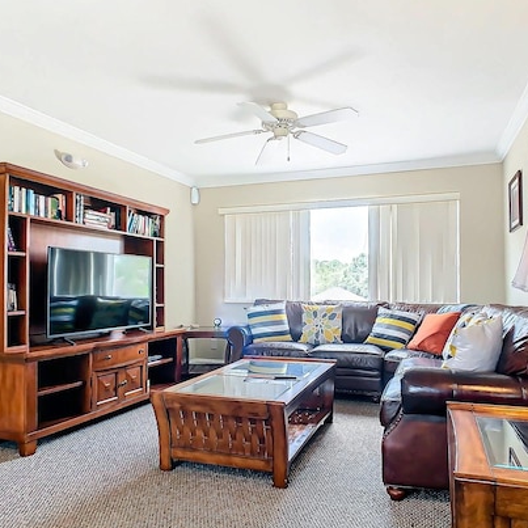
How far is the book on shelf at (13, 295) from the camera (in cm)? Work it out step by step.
Edges: (12, 283), (12, 311)
Real span ≈ 19.4 cm
Apparent span = 311 − 283 = 28 px
Focal length ≈ 430 px
Distance from the camera = focal length × real span ÷ apparent span = 430 × 19.4 ÷ 28 = 297.9 cm
